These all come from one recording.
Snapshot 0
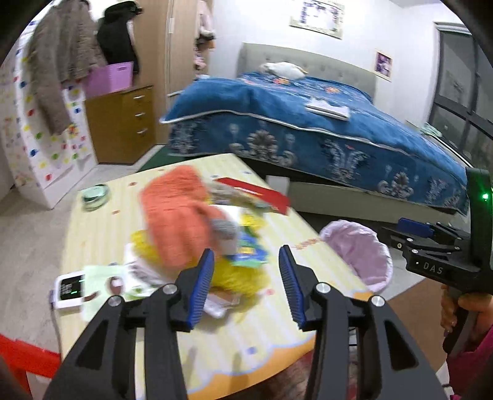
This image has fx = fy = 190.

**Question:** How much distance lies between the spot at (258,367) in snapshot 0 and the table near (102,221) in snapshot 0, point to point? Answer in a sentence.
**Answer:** They're about 350 mm apart.

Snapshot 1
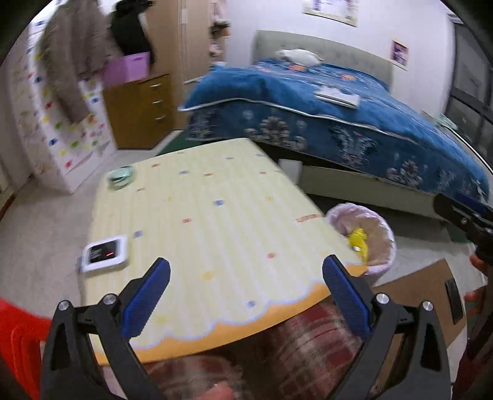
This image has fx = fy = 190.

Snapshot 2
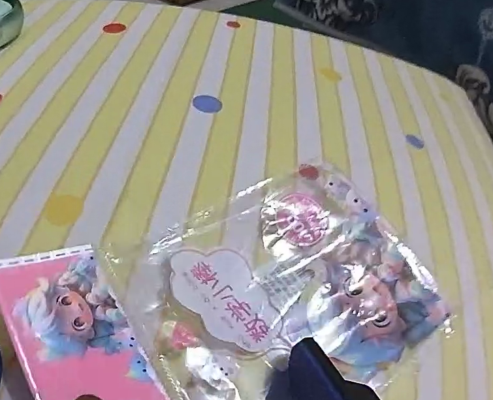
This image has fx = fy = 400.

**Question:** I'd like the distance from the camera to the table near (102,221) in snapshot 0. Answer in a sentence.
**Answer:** The camera is 285 mm from the table near (102,221) in snapshot 0.

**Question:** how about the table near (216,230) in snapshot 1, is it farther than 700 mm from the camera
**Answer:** no

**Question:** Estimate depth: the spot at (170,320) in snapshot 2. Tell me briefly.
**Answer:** Estimated at 121 mm.

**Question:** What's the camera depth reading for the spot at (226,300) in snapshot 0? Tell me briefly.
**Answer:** Roughly 178 mm.

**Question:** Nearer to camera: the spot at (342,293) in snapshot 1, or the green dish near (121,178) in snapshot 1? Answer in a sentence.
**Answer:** The spot at (342,293) in snapshot 1 sits closer.

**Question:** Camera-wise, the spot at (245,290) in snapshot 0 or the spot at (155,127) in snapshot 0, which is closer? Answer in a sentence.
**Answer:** The spot at (245,290) in snapshot 0 is closer.

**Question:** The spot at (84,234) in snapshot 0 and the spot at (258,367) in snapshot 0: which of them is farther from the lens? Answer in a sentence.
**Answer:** The farther one is the spot at (84,234) in snapshot 0.

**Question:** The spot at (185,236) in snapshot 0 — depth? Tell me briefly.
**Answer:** Roughly 159 mm.

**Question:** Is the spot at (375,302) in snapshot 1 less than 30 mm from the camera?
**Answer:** no

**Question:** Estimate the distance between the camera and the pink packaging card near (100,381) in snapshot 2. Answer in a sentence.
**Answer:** It's roughly 95 mm from the lens.

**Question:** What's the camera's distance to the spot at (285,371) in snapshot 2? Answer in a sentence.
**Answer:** It's 118 mm away.

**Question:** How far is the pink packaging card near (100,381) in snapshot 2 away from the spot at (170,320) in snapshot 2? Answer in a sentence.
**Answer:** I'd say 31 mm.

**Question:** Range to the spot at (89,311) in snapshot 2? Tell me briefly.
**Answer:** Roughly 102 mm.

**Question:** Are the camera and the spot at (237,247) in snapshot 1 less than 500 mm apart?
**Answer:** yes

